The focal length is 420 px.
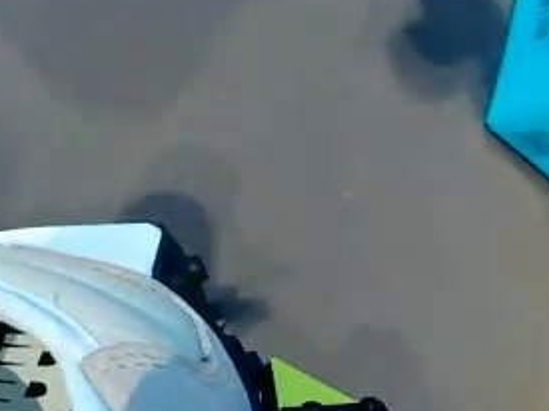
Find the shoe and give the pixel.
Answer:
[128,376]

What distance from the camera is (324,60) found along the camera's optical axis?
1.012ft

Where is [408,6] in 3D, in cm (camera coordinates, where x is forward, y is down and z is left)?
(32.3, -17.1, -11.9)

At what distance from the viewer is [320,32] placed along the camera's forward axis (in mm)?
308

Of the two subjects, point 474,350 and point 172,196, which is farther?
point 474,350

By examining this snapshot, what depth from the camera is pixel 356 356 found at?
31.6 centimetres

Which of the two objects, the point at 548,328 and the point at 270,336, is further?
the point at 548,328

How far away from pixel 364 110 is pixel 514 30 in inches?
7.49

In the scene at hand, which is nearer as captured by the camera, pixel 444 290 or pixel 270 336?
pixel 270 336

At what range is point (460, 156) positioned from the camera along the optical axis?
333 millimetres

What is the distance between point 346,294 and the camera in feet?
1.028

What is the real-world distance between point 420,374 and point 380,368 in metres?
0.042

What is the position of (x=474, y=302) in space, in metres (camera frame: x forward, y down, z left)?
(0.338, 0.085, -0.179)

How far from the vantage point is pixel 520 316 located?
351 millimetres

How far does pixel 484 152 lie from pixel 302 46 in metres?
0.183

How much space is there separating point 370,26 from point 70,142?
25.0cm

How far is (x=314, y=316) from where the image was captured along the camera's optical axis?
0.309m

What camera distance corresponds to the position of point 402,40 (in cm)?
32.2
